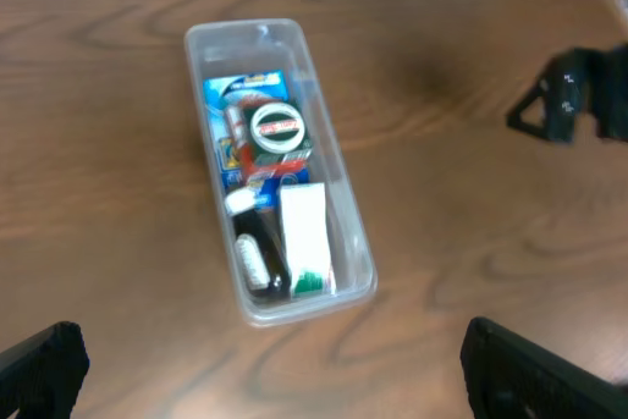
**Determine the displacement, expressed in the gripper frame, that brings the fingertips to the container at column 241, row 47. No need to be exact.**
3cm to the left; 3cm up; 42cm forward

